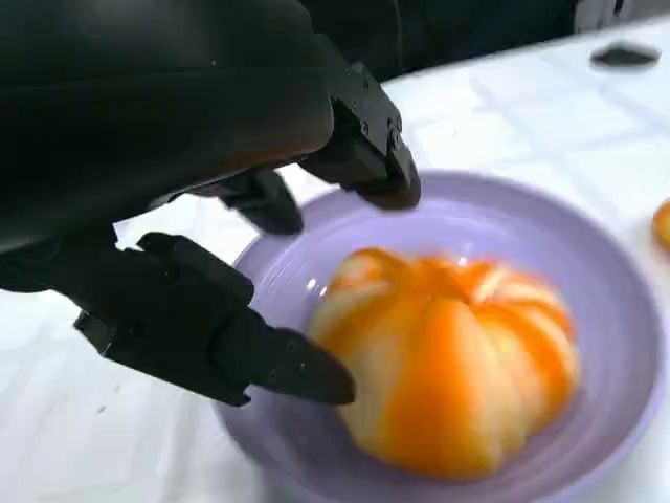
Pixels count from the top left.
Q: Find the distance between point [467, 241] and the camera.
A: Seen from the camera, point [467, 241] lies at a depth of 24.0 centimetres.
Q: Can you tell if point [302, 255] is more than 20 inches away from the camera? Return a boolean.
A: false
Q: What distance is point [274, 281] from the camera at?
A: The camera sees point [274, 281] at a depth of 23.8 centimetres.
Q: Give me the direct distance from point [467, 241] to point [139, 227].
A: The straight-line distance between point [467, 241] and point [139, 227] is 24.7 centimetres.
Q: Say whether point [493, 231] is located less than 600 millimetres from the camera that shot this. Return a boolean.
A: true
